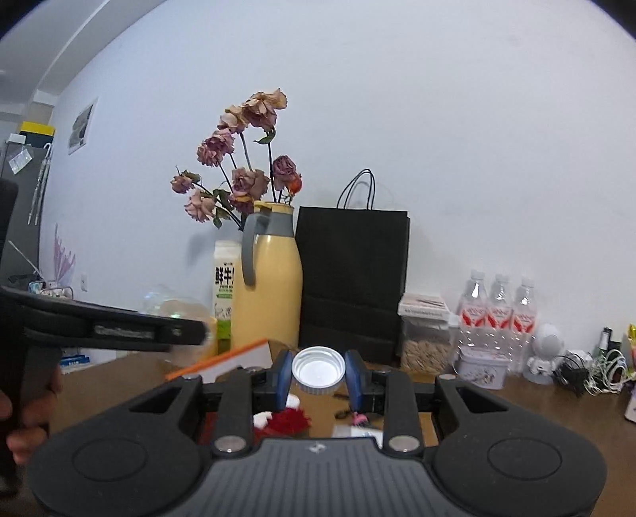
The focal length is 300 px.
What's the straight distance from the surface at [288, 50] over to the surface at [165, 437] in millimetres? 1062 millimeters
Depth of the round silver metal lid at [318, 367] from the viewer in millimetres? 126 millimeters
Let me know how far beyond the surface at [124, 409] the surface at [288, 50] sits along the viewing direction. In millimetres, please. 677 millimeters
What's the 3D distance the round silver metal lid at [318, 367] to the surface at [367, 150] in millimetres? 690 millimeters
